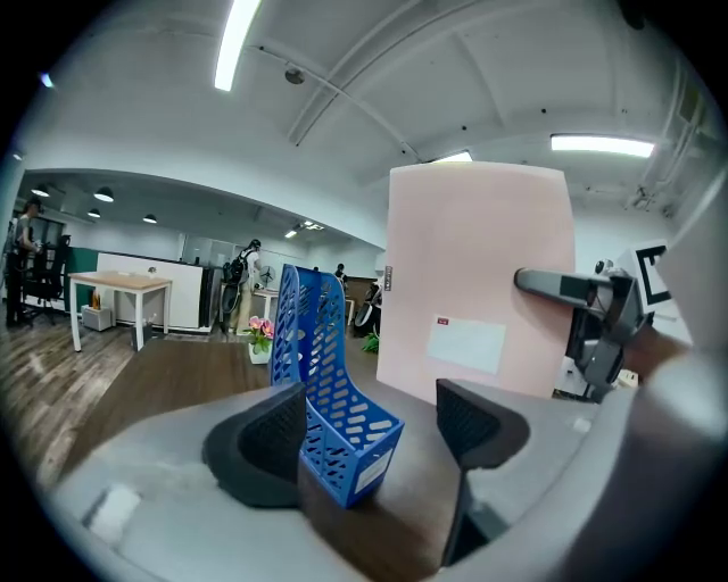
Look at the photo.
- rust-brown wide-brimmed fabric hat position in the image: not in frame
- foreground pick, the spot at x=253, y=181 vs the spot at x=323, y=211: the spot at x=253, y=181
- pixel of the folder: x=478, y=279
